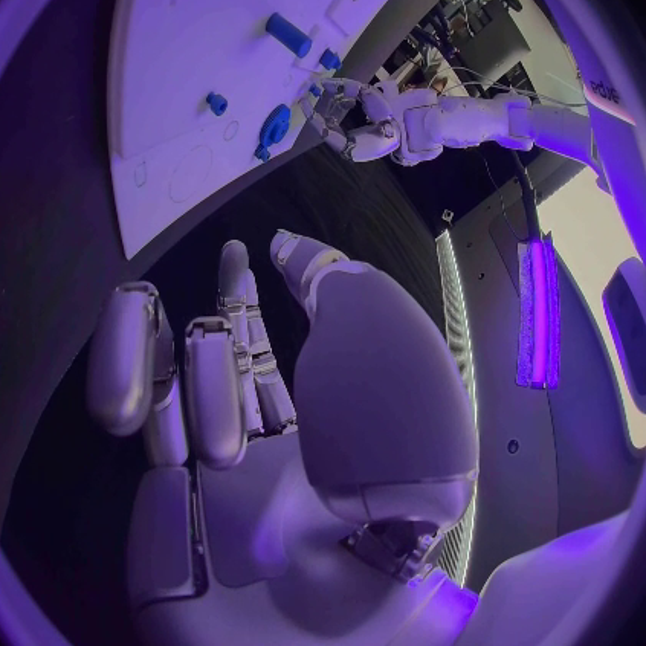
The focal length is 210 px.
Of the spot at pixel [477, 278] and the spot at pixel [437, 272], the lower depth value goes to the spot at pixel [477, 278].
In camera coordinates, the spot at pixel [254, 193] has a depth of 42.1 centimeters.
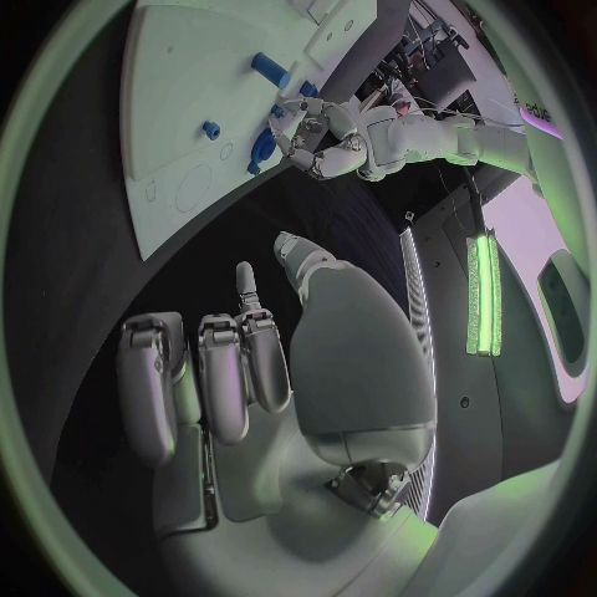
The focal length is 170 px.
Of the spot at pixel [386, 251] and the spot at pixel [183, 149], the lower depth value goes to the spot at pixel [183, 149].
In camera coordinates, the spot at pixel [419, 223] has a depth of 251.5 centimeters.
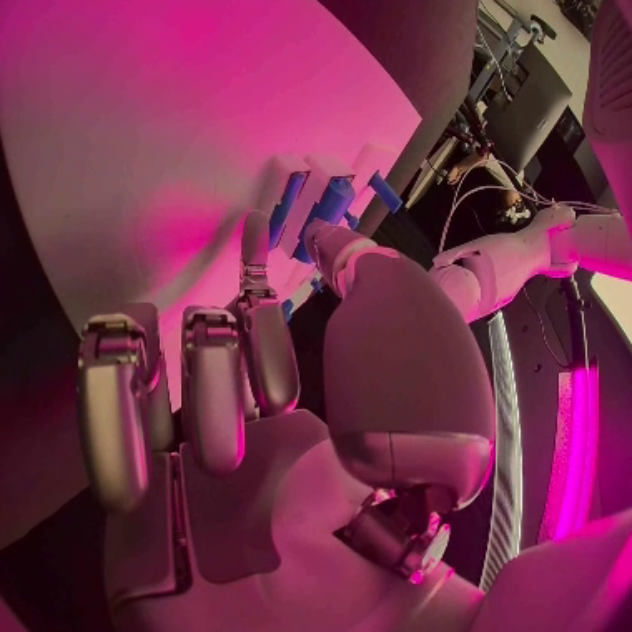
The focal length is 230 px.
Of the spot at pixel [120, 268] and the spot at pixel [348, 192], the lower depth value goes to the spot at pixel [120, 268].
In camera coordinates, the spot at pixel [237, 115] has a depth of 6.9 centimeters.
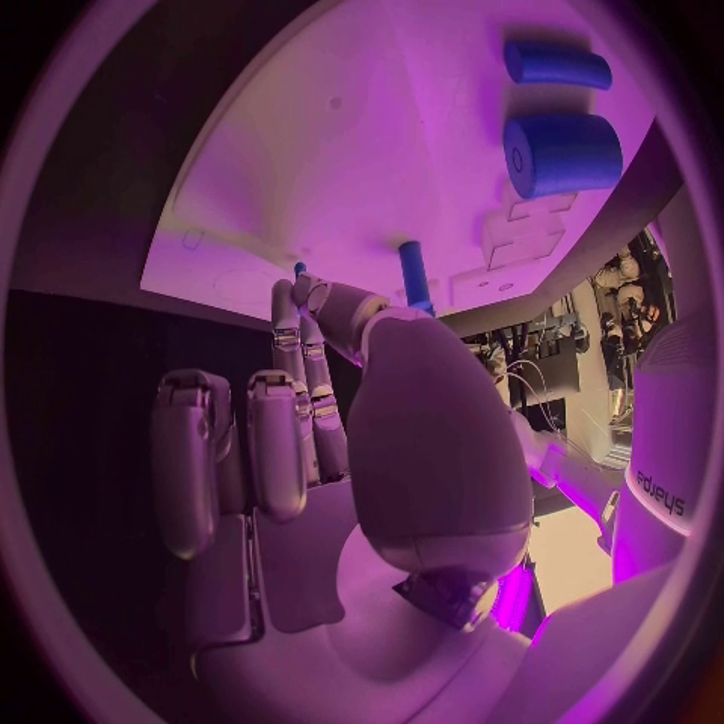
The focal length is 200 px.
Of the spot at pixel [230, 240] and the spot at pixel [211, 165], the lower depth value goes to the spot at pixel [211, 165].
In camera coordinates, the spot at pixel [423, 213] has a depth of 12.0 centimeters.
